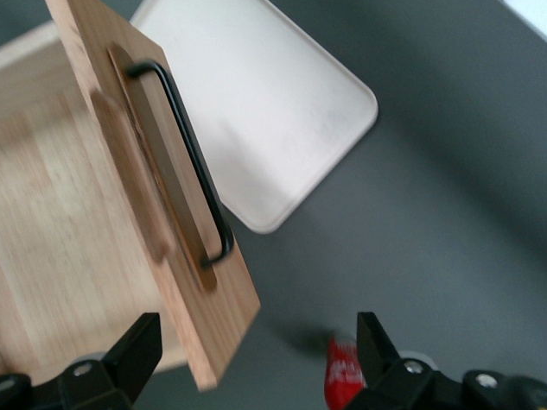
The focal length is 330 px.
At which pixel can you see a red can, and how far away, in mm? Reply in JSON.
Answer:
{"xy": [345, 377], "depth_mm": 417}

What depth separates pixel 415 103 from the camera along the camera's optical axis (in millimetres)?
465

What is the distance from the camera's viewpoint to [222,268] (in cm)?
27.9

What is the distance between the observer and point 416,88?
46.2 centimetres

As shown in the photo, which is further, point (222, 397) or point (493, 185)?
point (222, 397)

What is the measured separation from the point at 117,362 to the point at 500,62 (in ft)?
1.784

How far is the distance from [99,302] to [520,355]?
0.571m

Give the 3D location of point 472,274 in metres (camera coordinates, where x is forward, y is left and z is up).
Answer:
(0.481, -0.291, -0.101)

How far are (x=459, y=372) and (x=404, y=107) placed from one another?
0.408 metres

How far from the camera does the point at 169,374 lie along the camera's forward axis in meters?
0.601

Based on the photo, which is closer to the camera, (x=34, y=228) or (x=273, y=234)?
(x=34, y=228)

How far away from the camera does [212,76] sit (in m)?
0.514

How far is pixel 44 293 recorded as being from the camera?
347mm

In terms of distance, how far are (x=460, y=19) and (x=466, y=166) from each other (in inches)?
7.78

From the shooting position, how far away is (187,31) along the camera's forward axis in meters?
0.514

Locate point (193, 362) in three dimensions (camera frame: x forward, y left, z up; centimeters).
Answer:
(20.9, 5.0, -9.9)

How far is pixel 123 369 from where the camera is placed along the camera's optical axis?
108 millimetres

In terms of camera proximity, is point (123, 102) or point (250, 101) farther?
point (250, 101)
